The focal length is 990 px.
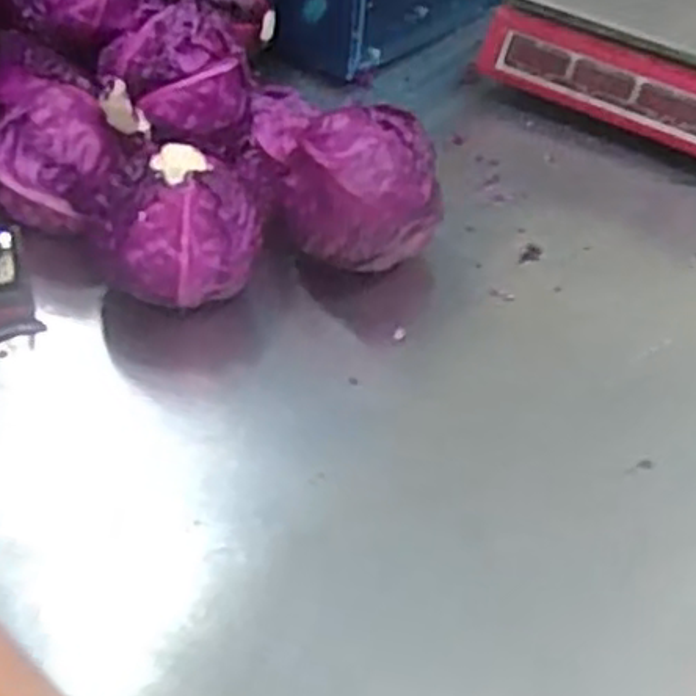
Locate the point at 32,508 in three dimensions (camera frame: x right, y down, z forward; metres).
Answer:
(-0.189, 0.096, 0.616)

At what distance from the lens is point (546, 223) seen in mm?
867

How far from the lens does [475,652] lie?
55.8 centimetres

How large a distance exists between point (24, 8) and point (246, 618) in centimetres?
52.7

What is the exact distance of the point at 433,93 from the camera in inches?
43.36

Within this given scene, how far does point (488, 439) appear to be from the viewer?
66.8 centimetres

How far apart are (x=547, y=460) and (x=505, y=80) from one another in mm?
530

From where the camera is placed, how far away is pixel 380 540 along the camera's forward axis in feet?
1.986

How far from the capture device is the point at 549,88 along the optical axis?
3.340 feet

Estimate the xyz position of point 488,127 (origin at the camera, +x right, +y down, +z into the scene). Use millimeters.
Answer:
(151, -236, 1042)

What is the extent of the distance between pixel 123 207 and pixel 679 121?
1.868 ft

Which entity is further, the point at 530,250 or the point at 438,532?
the point at 530,250

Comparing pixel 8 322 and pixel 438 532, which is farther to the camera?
pixel 8 322

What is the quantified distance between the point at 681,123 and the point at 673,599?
544mm

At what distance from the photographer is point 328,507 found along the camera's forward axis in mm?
619

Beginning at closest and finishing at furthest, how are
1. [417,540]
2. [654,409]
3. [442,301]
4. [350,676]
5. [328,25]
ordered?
[350,676] → [417,540] → [654,409] → [442,301] → [328,25]

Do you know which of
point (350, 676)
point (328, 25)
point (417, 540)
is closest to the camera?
point (350, 676)

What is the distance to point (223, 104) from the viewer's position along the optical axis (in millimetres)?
741

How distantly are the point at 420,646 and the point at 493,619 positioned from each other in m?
0.046

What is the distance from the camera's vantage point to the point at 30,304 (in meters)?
0.730

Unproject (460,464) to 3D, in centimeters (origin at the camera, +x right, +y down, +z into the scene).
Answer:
(7.4, 7.7, 65.0)

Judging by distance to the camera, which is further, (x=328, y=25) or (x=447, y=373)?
(x=328, y=25)

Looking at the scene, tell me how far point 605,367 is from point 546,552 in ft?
0.602
